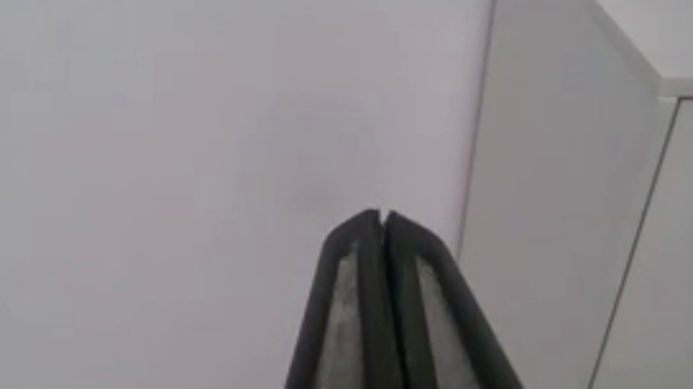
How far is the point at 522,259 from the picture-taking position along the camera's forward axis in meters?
0.590

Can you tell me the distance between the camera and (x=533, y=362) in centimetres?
57.0

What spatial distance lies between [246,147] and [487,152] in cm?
19.7

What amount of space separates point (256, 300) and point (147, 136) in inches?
8.02

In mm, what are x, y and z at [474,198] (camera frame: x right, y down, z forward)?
(108, 4, 722)

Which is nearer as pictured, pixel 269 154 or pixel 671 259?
pixel 671 259

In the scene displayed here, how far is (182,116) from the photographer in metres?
0.686

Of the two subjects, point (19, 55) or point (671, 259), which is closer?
point (671, 259)

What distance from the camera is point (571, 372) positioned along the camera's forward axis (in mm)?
502

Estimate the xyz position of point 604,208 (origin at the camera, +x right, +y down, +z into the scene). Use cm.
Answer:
(13.7, 0.8, 45.3)

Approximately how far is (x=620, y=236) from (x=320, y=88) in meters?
0.314

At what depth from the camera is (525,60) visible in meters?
0.575

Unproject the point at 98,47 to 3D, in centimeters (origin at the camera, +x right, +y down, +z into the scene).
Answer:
(-18.8, -11.1, 64.5)

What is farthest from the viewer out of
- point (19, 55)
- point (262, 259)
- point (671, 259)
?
point (262, 259)

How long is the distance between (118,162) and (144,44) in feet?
0.360

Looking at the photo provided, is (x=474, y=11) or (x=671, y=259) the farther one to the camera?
(x=474, y=11)

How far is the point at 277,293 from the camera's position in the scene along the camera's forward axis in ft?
2.636

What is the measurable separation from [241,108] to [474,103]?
19.0 cm

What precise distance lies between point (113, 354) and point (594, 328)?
52.7cm

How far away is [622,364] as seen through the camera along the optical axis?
18.52 inches

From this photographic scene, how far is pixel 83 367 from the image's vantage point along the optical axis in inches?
32.95

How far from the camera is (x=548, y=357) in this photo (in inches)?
21.34

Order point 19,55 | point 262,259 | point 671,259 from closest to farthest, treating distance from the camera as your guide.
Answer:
point 671,259 < point 19,55 < point 262,259
